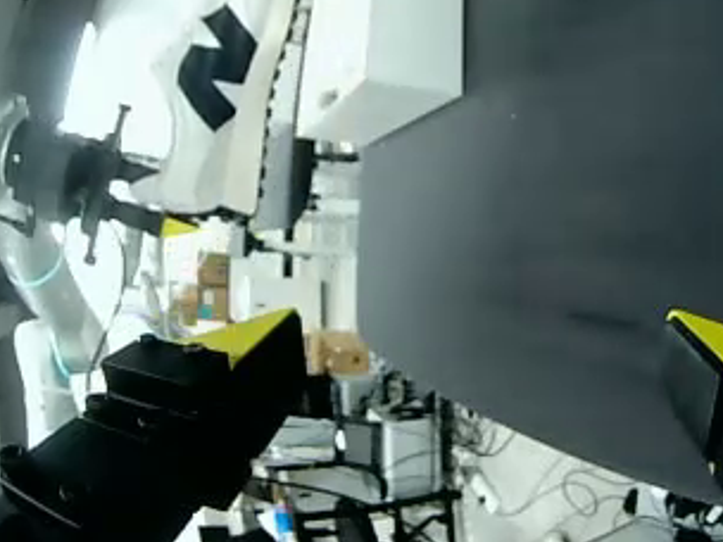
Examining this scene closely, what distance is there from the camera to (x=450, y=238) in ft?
2.135

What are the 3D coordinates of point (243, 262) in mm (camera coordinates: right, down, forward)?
(-1004, -35, 4239)

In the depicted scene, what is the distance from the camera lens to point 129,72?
432.9 cm

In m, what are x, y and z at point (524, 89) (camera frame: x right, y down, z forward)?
(0.173, -0.194, 0.493)

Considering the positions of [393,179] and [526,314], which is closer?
[526,314]

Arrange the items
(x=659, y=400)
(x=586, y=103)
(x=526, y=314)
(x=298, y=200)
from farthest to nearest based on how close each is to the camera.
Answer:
1. (x=298, y=200)
2. (x=526, y=314)
3. (x=586, y=103)
4. (x=659, y=400)

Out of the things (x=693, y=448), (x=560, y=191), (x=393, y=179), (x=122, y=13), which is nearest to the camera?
(x=693, y=448)

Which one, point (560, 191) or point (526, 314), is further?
point (526, 314)

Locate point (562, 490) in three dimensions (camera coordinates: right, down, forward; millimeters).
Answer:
(608, 779, 1499)

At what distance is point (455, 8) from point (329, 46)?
1.078 ft

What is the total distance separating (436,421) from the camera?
212.5cm

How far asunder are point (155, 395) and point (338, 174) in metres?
2.264

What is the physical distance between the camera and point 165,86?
38.8 centimetres

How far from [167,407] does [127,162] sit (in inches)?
15.16

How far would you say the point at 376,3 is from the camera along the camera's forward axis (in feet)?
1.873

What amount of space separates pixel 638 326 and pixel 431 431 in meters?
1.879

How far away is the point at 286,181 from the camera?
6.180ft

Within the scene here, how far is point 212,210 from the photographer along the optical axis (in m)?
0.430

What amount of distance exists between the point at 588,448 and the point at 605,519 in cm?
120.3

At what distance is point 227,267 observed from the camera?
14.602ft

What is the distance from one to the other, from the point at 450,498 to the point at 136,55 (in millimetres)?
4562

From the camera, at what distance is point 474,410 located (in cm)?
60.2

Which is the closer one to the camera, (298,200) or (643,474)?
(643,474)
